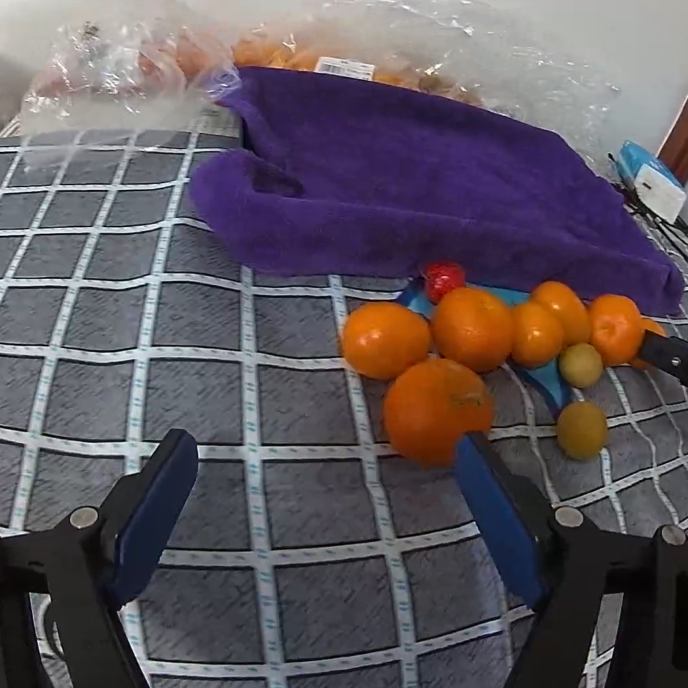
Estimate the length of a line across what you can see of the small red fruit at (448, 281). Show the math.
Physical span ≈ 2.0 cm
Endpoints: (424, 284), (465, 280)
Apparent span = √((465 − 424)² + (284 − 280)²) = 41 px
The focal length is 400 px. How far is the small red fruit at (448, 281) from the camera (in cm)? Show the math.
Depth = focal length × physical span / apparent span = 400 × 2.0 / 41 = 19.5 cm
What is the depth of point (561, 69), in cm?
34.8
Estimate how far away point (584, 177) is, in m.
0.32
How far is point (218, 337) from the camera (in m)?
0.16
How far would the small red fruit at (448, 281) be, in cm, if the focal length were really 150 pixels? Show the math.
Depth = focal length × physical span / apparent span = 150 × 2.0 / 41 = 7.3 cm
